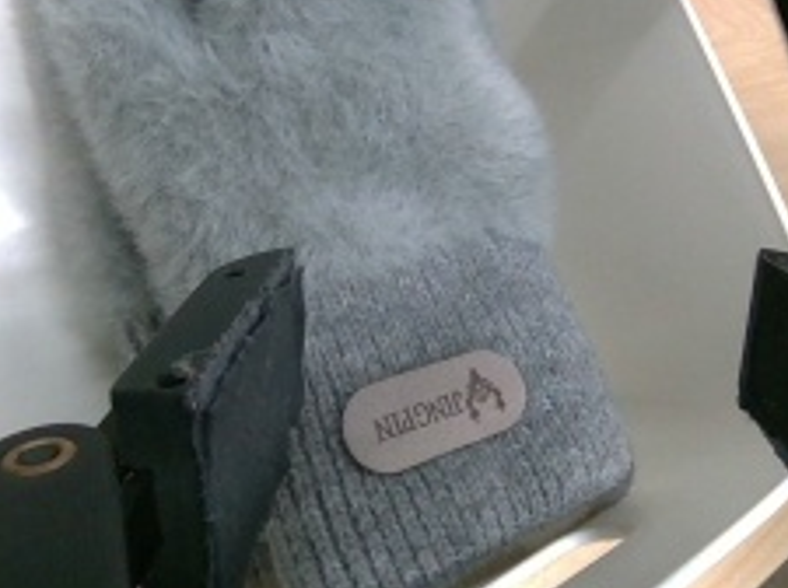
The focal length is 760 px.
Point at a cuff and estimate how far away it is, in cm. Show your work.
Location: (453, 414)
Opposite edges: (344, 276), (482, 563)
Size in the image = √((482 - 344)² + (563 - 276)²) = 318 px
Real size ≈ 6.2 cm
Distance from the camera = focal length × real size / size in the image = 760 × 6.2 / 318 = 14.8 cm
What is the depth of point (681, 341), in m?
0.20
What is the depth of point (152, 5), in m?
0.16
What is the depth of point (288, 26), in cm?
16.0
